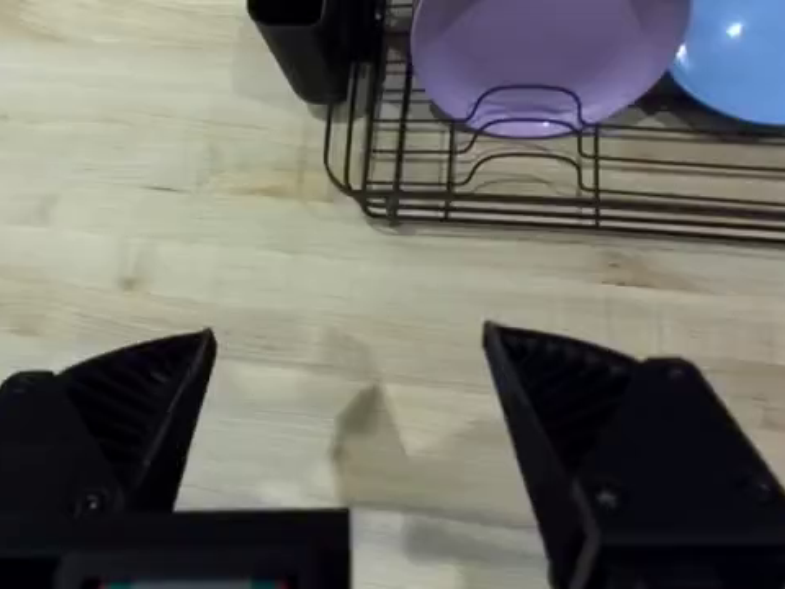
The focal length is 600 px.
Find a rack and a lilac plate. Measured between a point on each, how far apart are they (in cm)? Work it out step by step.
Rack: pixel (672, 172), depth ~ 46.1 cm
Lilac plate: pixel (592, 48), depth ~ 41.8 cm
Difference in the image plane ~ 11.2 cm
Depth difference = 46.1 - 41.8 = 4.3 cm
Straight-line distance = sqrt(difference in the image plane**2 + depth difference**2) = sqrt(11.2**2 + 4.3**2) = 12.0 cm
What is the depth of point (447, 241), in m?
0.466
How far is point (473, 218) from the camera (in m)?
0.464
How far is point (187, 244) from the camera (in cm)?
48.9
